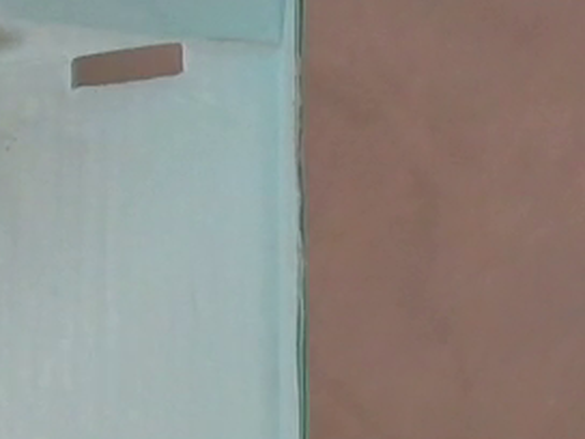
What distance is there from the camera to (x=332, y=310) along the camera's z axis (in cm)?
21.6

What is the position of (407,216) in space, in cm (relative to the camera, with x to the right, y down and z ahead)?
(3.1, -0.1, 23.3)

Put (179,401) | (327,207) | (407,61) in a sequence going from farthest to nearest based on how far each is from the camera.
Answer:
(407,61) → (327,207) → (179,401)

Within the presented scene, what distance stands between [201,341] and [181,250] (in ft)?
0.052

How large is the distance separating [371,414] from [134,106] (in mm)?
105

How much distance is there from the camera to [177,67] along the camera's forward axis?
0.153m

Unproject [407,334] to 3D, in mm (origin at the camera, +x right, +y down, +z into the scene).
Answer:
(31, 31, 224)

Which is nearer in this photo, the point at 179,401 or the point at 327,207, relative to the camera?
the point at 179,401

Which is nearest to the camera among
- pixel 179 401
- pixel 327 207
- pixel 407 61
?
pixel 179 401

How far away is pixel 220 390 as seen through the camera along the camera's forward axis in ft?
0.452

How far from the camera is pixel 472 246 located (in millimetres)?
240

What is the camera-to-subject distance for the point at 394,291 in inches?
8.89

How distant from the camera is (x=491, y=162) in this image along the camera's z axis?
0.820 feet

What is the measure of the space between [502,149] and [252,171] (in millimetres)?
125

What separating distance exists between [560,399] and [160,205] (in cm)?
14.8

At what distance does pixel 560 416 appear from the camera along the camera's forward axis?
23.9 centimetres

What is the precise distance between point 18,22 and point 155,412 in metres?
0.076

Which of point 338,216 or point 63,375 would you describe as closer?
point 63,375

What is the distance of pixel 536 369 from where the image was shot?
0.240 m

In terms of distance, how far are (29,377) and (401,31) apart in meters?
0.153

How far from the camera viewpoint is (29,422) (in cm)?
13.9

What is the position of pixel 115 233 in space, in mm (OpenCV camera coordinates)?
(-30, 3, 145)
